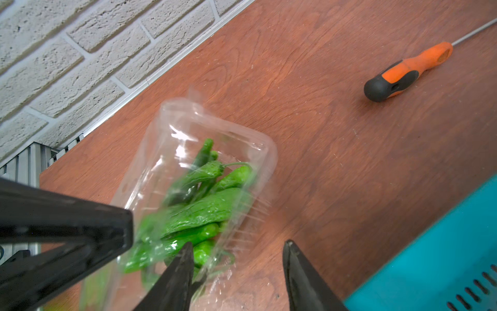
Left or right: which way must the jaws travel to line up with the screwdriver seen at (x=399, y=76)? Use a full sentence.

The screwdriver seen at (x=399, y=76) is positioned to the gripper's right.

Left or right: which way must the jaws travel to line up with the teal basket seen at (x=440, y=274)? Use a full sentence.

The teal basket seen at (x=440, y=274) is positioned to the gripper's right.

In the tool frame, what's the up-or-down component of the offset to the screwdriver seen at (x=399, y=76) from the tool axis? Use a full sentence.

For the arm to point straight at the screwdriver seen at (x=399, y=76), its up/down shift in the gripper's own frame is 2.9 inches up.

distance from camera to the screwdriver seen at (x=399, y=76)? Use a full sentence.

Judging by eye, the screwdriver seen at (x=399, y=76) is 7.4 inches from the camera.

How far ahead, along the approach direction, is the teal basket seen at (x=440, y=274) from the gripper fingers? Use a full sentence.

Moving straight along its axis, the tool tip reaches the level of the teal basket seen at (x=440, y=274) after 1.0 inches.

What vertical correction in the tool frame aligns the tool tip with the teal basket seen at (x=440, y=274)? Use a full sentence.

Viewed through the wrist-mounted camera, the teal basket seen at (x=440, y=274) is displaced vertically from the gripper's boresight by 2.3 inches down.

